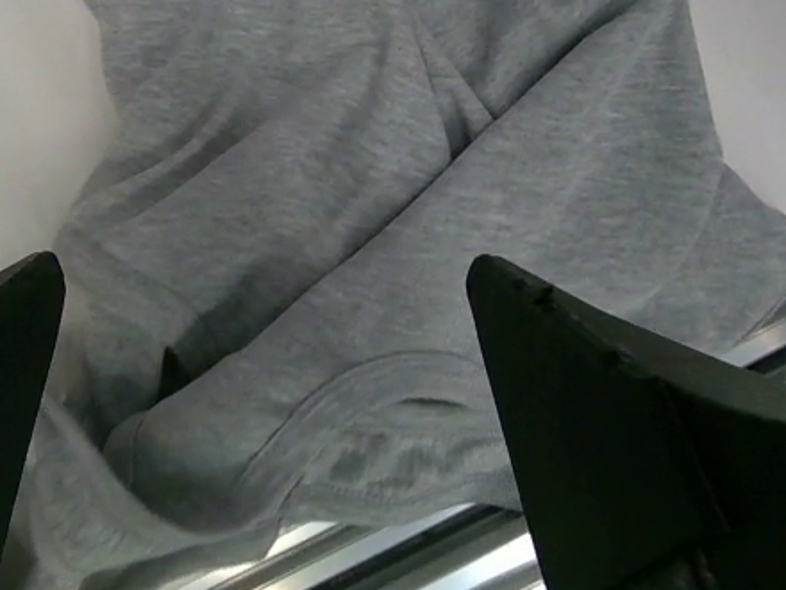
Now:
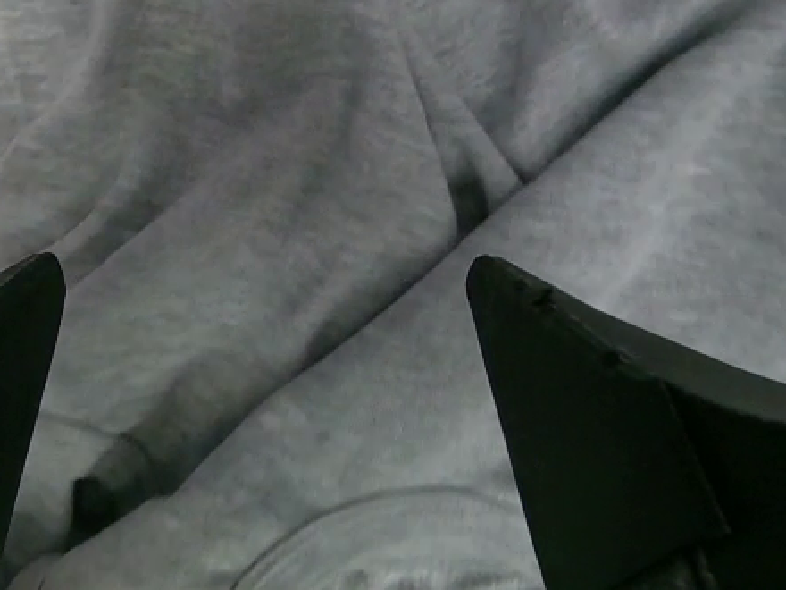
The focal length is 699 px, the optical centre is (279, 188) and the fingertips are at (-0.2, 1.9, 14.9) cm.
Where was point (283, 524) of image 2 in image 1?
[327, 372]
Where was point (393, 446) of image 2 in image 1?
[408, 313]
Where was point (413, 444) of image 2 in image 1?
[423, 311]
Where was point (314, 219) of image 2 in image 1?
[350, 147]
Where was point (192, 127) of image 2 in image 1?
[262, 86]
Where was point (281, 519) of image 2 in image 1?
[325, 368]
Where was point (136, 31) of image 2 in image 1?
[226, 19]
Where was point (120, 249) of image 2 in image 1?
[211, 164]
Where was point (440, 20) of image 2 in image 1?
[435, 12]
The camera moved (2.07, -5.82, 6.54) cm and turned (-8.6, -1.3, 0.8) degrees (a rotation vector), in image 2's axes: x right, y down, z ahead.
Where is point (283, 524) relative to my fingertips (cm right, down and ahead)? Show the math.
Same point in image 1: (327, 372)
Lens distortion: small
Without the rotation = (327, 372) rotated by (8.6, 1.3, -0.8) degrees = (343, 263)
Parallax in y = 263 - 524 = -261 px
Pixels from centre = 263 - 188 = 75 px
Depth = (focal length * move down - pixels from centre * move ahead) / parallax = (699 * (-5.82) - 75 * 6.54) / (-261) = (-4068.18 - 490.5) / (-261) = -4558.68 / (-261) = 17.5 cm
Right of the camera = (x - centre x) * depth / focal length = (283 - 279) * 17.5 / 699 = 0.1 cm
Down from the camera = (y - centre y) * depth / focal length = (524 - 188) * 17.5 / 699 = 8.4 cm
Offset = (right, down, depth) - fingertips = (0.1, 8.4, 17.5) - (-0.2, 1.9, 14.9) = (0.3, 6.5, 2.6) cm
Is that point where the fingertips would close? no
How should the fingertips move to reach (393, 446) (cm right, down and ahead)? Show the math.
Same point in image 1: (408, 313)
Lens distortion: small
Without the rotation = (408, 313) rotated by (8.6, 1.3, -0.8) degrees = (423, 205)
Parallax in y = 205 - 446 = -241 px
Pixels from centre = 205 - 188 = 17 px
Depth = (focal length * move down - pixels from centre * move ahead) / parallax = (699 * (-5.82) - 17 * 6.54) / (-241) = (-4068.18 - 111.18) / (-241) = -4179.36 / (-241) = 17.3 cm
Right of the camera = (x - centre x) * depth / focal length = (393 - 279) * 17.3 / 699 = 2.8 cm
Down from the camera = (y - centre y) * depth / focal length = (446 - 188) * 17.3 / 699 = 6.4 cm
Offset = (right, down, depth) - fingertips = (2.8, 6.4, 17.3) - (-0.2, 1.9, 14.9) = (3.0, 4.5, 2.4) cm
Is that point where the fingertips would close? no
